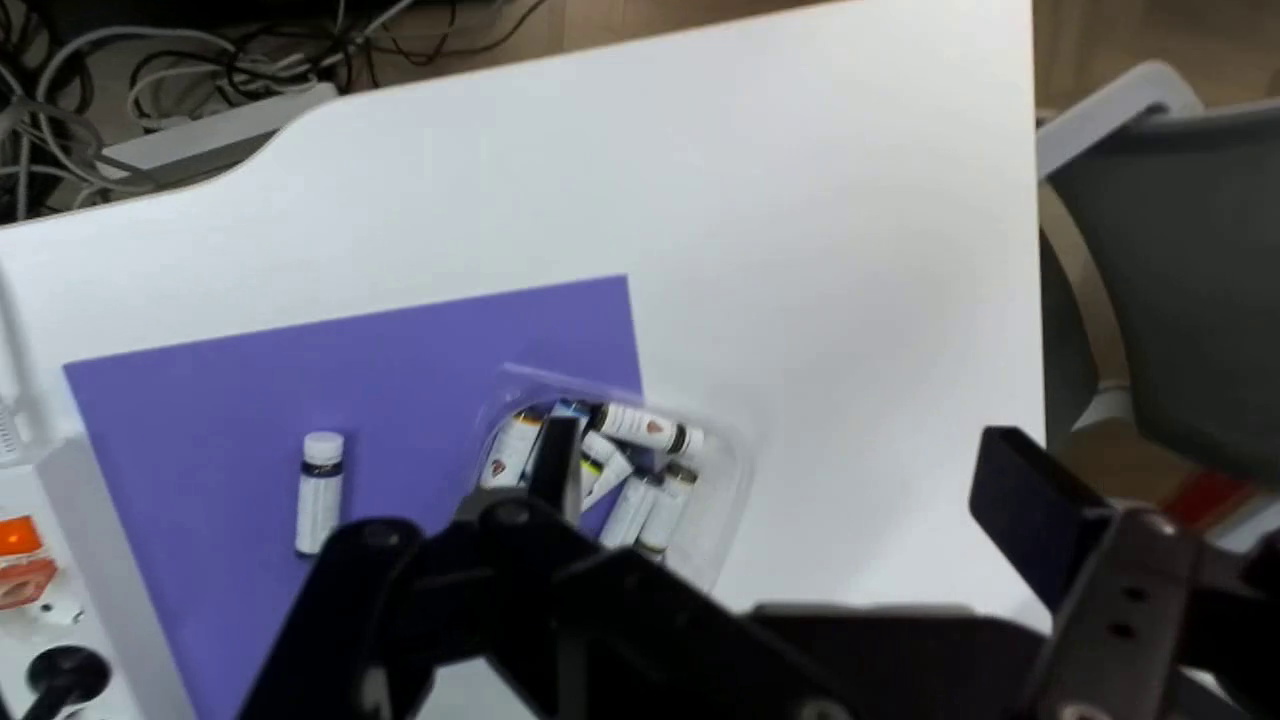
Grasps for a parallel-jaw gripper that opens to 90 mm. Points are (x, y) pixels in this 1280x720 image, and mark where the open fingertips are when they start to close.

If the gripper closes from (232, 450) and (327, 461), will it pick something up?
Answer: No

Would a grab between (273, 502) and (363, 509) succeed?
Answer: Yes

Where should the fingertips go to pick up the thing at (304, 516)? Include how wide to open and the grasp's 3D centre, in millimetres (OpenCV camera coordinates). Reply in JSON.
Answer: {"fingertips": [[283, 485], [359, 488]], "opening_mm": 43, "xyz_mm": [-199, 76, 455]}

